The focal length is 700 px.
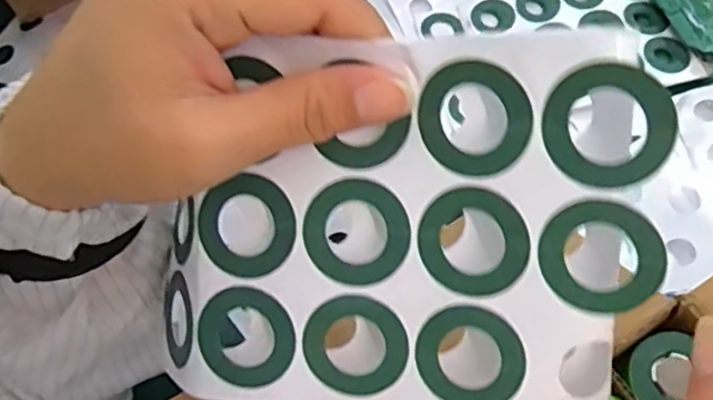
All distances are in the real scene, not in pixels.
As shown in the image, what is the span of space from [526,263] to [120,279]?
0.165m

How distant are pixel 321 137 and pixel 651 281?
9.4 cm

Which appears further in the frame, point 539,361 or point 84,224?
point 84,224

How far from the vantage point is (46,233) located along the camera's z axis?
21.5 cm

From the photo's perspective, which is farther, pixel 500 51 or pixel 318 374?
pixel 318 374

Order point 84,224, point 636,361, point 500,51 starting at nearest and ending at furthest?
point 500,51 → point 84,224 → point 636,361

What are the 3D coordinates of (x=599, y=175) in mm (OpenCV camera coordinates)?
(61, -6, 171)

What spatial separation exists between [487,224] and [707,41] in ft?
1.151

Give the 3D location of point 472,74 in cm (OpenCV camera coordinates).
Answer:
(3.0, -3.3, 17.9)

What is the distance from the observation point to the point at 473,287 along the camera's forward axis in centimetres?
19.5

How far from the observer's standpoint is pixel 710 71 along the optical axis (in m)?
0.459

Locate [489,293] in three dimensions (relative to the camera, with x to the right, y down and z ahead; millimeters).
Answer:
(37, 26, 193)

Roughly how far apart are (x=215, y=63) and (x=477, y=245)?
85mm

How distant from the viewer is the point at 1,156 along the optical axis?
209 millimetres

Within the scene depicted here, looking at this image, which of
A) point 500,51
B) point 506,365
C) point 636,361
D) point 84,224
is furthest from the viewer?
point 636,361

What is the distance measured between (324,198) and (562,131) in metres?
0.070

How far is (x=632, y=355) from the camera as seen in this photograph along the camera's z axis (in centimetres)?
24.3

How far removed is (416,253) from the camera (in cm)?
19.9

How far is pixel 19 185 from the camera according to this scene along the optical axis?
20.6 cm

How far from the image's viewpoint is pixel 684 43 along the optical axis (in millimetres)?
461

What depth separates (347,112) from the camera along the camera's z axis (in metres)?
0.188

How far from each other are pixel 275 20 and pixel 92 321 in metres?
0.150

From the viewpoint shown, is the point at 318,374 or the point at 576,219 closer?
the point at 576,219
